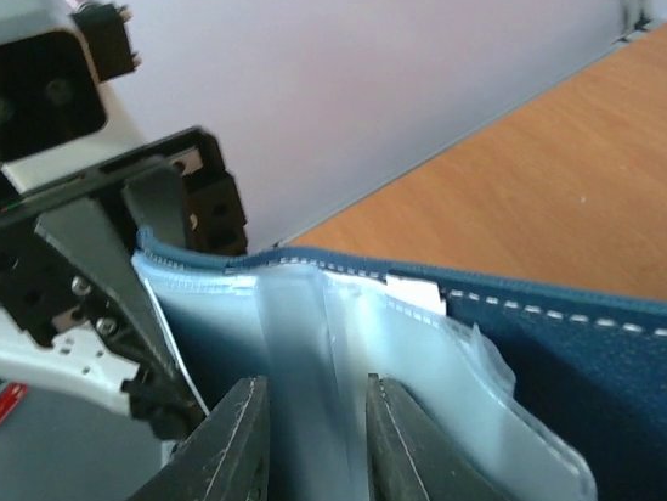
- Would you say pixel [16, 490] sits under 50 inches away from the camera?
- Yes.
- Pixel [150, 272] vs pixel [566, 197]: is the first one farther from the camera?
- No.
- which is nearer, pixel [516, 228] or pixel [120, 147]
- Pixel [120, 147].
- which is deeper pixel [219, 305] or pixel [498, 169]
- Pixel [498, 169].
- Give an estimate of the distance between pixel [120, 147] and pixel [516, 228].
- 18.5 inches.
